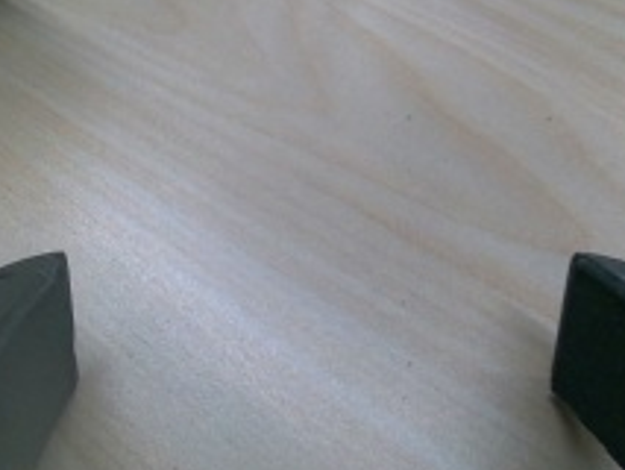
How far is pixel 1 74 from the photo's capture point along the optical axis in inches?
5.20

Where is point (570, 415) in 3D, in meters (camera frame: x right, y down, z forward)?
(0.040, 0.028, 0.103)

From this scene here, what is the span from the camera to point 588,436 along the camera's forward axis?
0.102 meters

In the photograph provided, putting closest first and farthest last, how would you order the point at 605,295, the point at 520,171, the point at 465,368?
the point at 605,295 < the point at 465,368 < the point at 520,171

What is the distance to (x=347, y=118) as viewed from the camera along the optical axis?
0.131 m

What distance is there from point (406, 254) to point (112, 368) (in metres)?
0.055

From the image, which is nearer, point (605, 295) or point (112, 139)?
point (605, 295)

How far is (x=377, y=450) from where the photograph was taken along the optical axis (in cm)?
9.8

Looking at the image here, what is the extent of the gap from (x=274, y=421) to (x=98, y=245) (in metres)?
0.045

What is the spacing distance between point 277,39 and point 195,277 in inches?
2.38

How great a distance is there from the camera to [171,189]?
12.0 cm

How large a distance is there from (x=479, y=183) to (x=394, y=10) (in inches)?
1.93

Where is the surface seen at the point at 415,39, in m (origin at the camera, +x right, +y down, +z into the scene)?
(0.022, -0.043, 0.144)

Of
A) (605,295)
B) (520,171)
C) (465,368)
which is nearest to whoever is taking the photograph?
(605,295)

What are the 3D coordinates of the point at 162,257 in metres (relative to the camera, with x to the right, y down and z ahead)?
(-0.027, 0.004, 0.112)

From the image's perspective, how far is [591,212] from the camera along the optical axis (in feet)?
0.404

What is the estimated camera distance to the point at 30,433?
7.3 centimetres

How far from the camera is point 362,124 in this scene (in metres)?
0.130

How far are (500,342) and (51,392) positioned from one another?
7.1cm

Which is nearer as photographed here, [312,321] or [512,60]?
[312,321]

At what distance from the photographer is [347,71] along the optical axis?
5.42 inches

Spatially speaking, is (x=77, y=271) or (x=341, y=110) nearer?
(x=77, y=271)

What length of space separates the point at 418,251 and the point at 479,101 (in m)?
0.039
